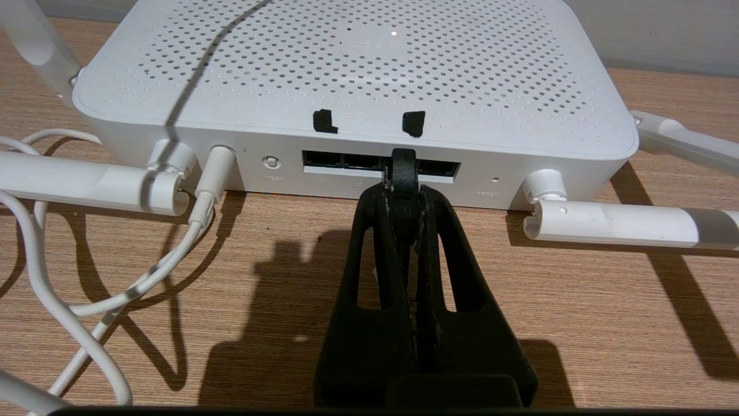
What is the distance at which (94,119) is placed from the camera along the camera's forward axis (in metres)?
0.136

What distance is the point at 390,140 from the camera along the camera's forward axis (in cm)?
13.7

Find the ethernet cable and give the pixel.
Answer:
(403, 171)

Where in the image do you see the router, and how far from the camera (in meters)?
(357, 70), 0.155 meters

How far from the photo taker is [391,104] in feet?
0.477

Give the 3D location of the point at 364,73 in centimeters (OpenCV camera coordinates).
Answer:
(-0.1, -5.8, 15.3)

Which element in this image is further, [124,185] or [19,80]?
[19,80]

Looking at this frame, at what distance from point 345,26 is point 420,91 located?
2.04 inches

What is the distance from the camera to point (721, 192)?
0.623 feet

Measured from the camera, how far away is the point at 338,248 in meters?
0.159

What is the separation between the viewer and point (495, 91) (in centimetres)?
15.4

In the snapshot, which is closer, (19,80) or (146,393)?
(146,393)

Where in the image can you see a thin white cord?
(197, 219)

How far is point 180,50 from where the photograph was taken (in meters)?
0.154

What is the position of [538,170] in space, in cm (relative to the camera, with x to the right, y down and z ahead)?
(6.7, -1.7, 14.6)

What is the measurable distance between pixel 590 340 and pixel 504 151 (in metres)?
0.081

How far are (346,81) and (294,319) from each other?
0.313 feet

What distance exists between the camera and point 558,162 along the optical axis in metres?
0.141

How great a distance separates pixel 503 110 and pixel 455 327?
10.2cm
